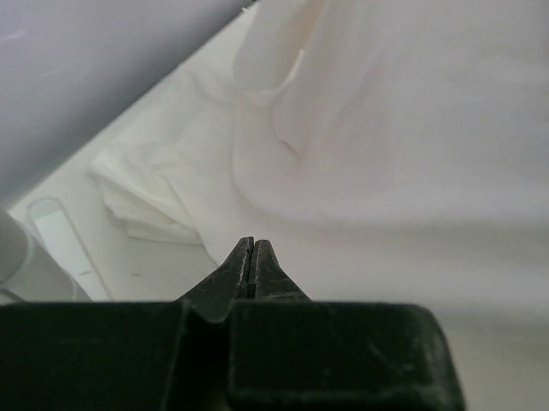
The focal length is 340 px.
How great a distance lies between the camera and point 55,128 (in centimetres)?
40.6

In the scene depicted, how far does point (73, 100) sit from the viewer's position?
1.334 ft

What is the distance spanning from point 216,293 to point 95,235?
1.106 feet

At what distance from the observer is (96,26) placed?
1.230 feet

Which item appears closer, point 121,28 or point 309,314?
point 309,314

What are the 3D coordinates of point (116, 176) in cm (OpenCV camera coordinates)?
(-18.3, -3.9, 40.5)

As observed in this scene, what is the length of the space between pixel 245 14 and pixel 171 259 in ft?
1.541

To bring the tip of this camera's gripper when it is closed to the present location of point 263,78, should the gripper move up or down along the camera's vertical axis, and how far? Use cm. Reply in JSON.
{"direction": "up", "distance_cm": 15.6}

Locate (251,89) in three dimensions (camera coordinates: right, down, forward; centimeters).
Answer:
(-1.8, -13.4, 37.7)

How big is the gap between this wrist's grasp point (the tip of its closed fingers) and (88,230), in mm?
297

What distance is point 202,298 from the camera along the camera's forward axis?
0.273 ft

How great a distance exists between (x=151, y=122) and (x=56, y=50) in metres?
0.137

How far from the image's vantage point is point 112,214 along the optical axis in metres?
0.383

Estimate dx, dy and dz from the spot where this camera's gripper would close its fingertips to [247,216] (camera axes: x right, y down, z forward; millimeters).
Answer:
(-21, -7, 282)

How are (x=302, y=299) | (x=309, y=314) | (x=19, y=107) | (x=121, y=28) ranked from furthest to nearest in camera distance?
1. (x=121, y=28)
2. (x=19, y=107)
3. (x=302, y=299)
4. (x=309, y=314)

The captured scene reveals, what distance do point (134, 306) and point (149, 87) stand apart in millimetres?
545

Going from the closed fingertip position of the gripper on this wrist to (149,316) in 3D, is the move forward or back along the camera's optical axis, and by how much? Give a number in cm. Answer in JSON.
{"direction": "back", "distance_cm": 11.5}

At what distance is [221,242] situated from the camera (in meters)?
0.408

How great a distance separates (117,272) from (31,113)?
19.9 centimetres

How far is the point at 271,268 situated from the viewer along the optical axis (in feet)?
0.353

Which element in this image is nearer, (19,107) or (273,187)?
(19,107)

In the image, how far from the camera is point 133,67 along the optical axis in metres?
0.471

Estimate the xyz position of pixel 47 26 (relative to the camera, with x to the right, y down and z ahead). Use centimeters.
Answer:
(-21.4, -17.7, 32.4)

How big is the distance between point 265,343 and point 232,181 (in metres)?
0.422

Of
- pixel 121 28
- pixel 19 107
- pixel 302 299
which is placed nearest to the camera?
pixel 302 299

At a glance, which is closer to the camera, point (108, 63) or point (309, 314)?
point (309, 314)

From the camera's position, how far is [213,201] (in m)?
0.430
